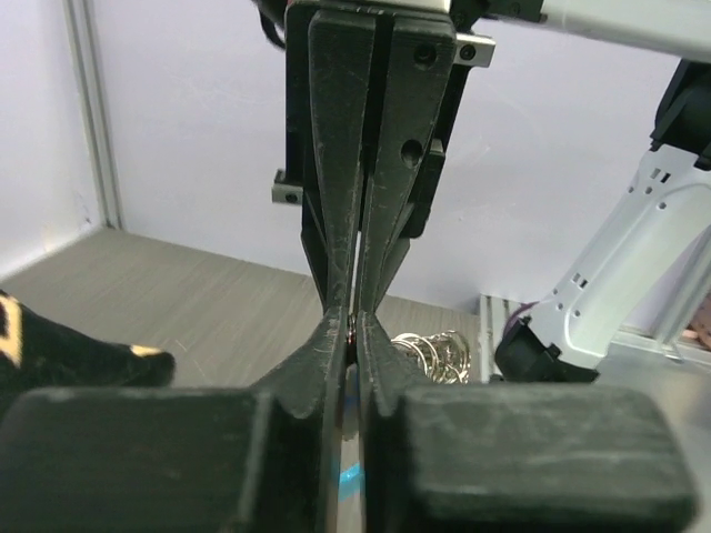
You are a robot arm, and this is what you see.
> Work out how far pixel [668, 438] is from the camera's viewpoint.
Roughly 3.3 cm.
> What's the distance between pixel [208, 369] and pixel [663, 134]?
Roughly 52.1 cm.
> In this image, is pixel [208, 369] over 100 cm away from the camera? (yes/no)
No.
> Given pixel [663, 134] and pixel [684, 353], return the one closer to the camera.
Pixel [663, 134].
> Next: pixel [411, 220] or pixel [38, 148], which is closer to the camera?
Pixel [411, 220].
